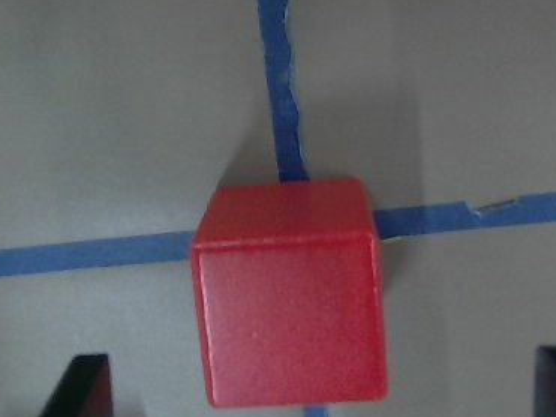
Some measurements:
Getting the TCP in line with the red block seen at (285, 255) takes 0.007 meters left and 0.019 meters up.
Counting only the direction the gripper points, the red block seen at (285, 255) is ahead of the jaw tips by 0.022 meters.
